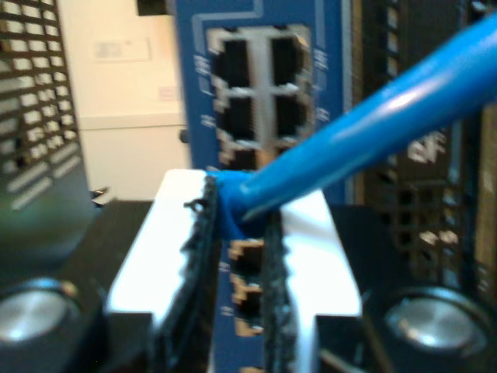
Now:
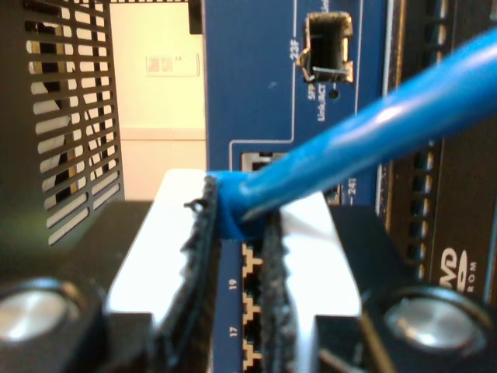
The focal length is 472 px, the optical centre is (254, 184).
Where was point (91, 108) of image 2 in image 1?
[44, 89]
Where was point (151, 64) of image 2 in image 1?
[100, 50]
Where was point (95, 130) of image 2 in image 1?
[50, 112]
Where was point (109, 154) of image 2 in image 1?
[67, 137]
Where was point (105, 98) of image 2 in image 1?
[59, 79]
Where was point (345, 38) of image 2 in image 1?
out of view
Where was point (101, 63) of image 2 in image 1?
[52, 42]
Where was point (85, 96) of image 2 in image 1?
[37, 77]
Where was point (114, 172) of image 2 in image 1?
[73, 156]
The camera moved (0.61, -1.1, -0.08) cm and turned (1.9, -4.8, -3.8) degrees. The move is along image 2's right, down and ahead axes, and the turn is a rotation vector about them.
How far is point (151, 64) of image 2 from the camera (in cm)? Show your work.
Match in image 1: (100, 50)
Lens distortion: small
Corrected for the turn = (100, 50) rotated by (-1.9, 4.8, 3.8) degrees = (152, 61)
Parallax in y = 61 - 64 = -3 px, too small to triangulate
Estimated depth ≈ 262.3 cm
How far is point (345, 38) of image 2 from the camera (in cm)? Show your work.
Match in image 1: out of view, so can't triangulate
Estimated depth ≈ 11.6 cm
